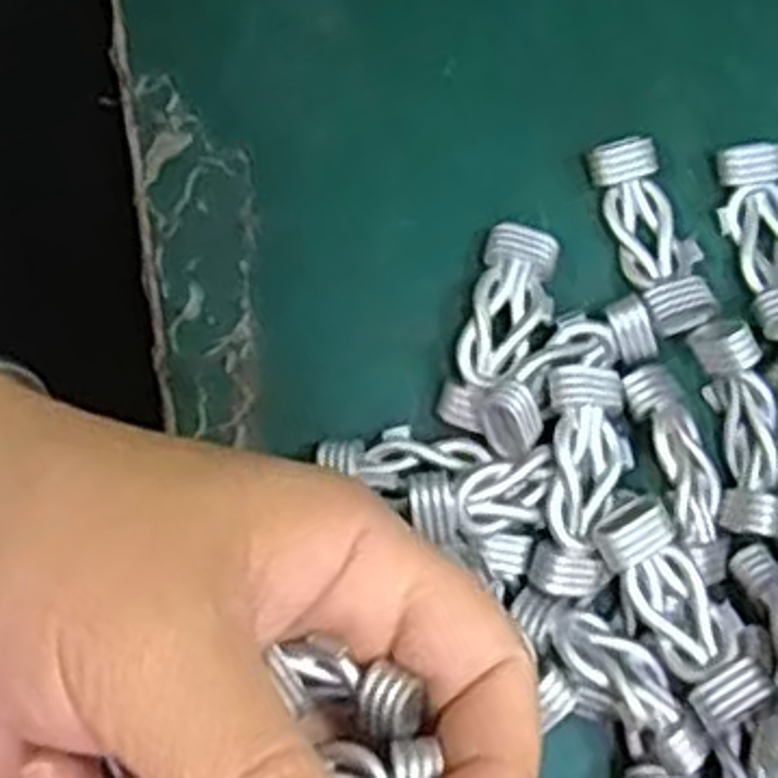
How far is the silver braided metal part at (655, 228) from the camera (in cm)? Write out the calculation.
Endpoints: (609, 142), (690, 332)
Actual size: about 4.6 cm
Size in pixels = sqrt((690 - 609)^2 + (332 - 142)^2) = 207 px
Focal length: about 1210 px
Distance from the camera = focal length * actual size / size in pixels = 1210 * 4.6 / 207 = 26.9 cm
